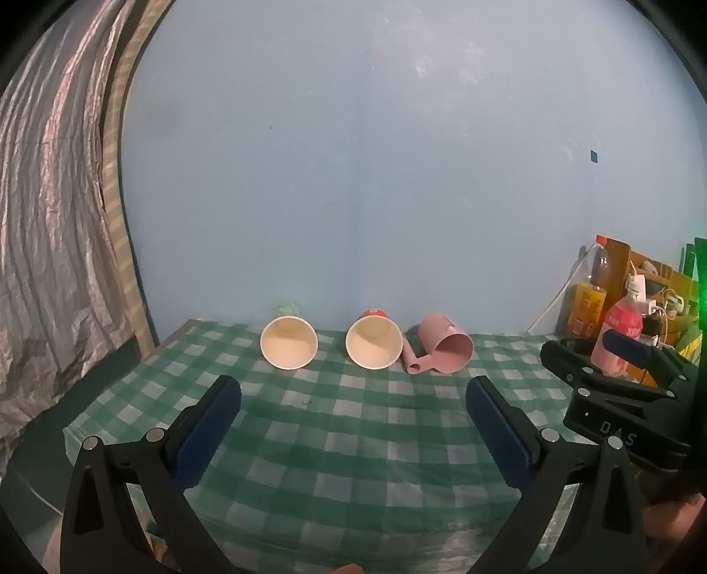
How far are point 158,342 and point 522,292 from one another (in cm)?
87.8

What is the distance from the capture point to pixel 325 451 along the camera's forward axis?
0.26 m

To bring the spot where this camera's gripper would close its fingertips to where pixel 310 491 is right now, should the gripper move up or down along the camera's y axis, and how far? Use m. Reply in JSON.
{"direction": "down", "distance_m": 0.150}

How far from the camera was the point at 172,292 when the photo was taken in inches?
20.36

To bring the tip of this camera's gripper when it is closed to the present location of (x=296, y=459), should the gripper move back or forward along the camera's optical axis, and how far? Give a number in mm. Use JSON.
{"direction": "forward", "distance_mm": 114}

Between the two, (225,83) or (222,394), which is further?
(225,83)

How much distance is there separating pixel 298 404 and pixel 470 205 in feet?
1.47

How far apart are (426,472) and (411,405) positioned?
4.34 inches

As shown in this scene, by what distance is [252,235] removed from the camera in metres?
0.48

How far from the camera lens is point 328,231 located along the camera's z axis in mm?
479

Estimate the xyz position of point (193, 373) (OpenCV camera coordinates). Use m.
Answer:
(-0.245, 0.118, 0.356)

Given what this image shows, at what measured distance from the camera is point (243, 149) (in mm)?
423

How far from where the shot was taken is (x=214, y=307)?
0.53 meters

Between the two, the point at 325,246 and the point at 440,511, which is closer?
the point at 440,511

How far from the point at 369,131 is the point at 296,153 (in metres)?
0.14

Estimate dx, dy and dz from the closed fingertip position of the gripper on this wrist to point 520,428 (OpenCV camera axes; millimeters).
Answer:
(50, 4, -68)

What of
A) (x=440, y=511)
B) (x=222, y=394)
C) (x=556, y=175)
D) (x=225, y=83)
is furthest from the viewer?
(x=556, y=175)

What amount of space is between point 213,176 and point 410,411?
1.728 ft

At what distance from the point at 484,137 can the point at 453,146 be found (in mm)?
72

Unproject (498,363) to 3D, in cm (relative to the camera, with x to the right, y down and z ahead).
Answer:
(26.8, 12.2, 43.8)

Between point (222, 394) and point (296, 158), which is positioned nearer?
point (222, 394)

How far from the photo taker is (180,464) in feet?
0.17

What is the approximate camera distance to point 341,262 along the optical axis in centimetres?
49.9

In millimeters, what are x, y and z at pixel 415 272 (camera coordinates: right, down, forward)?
(119, -47, 506)

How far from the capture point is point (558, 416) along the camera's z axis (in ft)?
0.95

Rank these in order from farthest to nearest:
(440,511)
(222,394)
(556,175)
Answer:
1. (556,175)
2. (440,511)
3. (222,394)

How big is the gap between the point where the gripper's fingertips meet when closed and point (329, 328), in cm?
41.5
